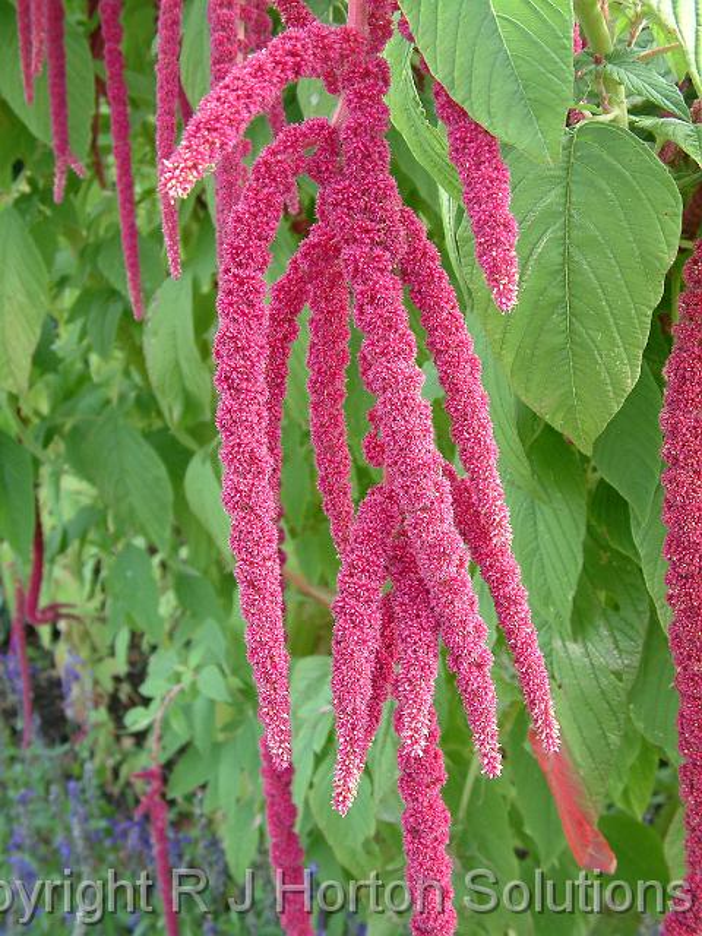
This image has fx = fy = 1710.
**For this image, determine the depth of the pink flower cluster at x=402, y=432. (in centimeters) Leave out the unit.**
66.3

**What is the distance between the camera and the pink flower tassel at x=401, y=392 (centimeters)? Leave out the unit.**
66.3

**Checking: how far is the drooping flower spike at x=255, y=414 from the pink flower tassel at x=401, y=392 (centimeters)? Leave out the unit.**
5.8

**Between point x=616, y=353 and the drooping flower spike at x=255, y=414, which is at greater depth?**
point x=616, y=353

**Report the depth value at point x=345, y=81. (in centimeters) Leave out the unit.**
70.5

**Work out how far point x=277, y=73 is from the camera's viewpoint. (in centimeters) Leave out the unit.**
65.5

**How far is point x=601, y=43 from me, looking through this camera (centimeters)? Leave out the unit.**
92.8

